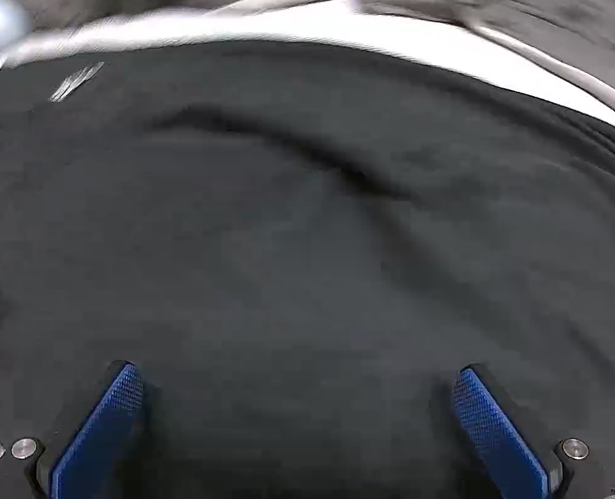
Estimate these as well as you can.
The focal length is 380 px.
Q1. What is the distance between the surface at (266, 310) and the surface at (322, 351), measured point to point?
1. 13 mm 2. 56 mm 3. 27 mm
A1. 3

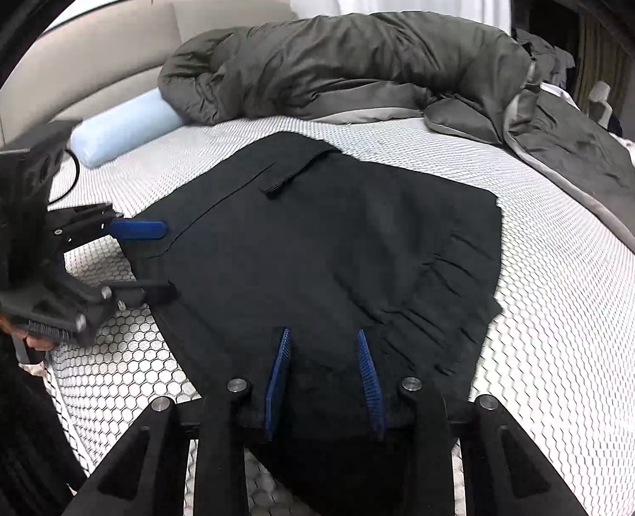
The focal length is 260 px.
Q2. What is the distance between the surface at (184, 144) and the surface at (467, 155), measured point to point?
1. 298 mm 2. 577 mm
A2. 2

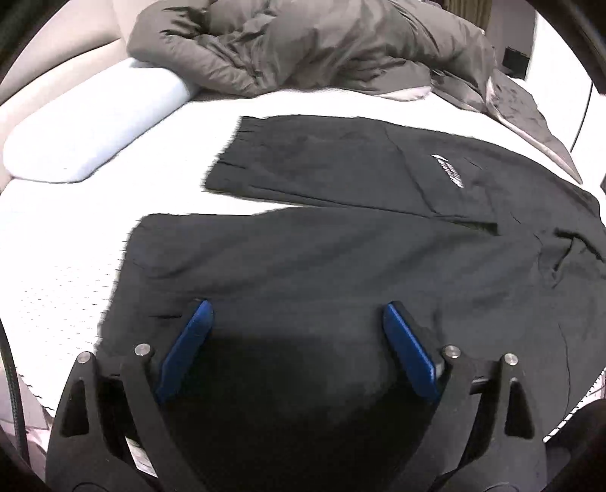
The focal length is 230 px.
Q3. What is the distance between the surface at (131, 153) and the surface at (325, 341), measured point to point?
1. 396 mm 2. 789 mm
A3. 1

